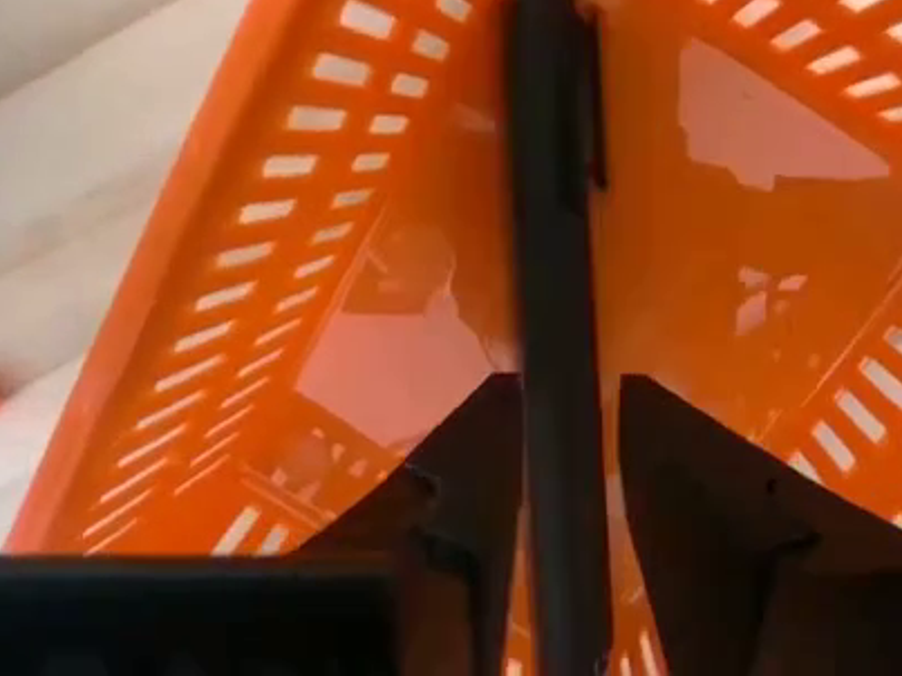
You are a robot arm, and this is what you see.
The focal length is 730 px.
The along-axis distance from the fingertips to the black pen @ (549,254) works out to 19 mm.
